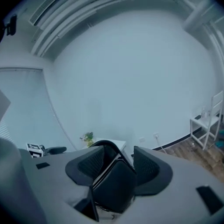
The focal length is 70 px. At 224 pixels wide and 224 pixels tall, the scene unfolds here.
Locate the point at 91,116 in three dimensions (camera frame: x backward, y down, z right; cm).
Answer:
(-113.9, 7.2, -35.7)

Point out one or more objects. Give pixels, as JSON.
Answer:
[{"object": "chair", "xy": [112, 184]}]

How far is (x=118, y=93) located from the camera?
3.021 ft

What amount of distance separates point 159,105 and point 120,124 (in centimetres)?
67.0

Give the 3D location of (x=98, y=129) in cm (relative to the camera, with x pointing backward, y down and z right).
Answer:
(-117.6, 31.3, -24.6)

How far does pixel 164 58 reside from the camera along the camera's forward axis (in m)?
0.604

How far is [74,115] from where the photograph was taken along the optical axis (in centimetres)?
118.3

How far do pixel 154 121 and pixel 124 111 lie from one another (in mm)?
487

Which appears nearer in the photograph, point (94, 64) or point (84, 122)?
point (94, 64)

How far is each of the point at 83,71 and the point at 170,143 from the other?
78.60 inches

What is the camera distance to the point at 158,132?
90.6 cm

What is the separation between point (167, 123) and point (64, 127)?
1787 mm

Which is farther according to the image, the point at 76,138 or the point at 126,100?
the point at 76,138

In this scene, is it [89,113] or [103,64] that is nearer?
[103,64]

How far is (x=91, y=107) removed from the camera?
3.586ft

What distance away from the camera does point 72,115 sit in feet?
3.600

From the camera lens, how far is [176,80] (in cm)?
63.4

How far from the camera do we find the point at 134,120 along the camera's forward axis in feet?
3.175
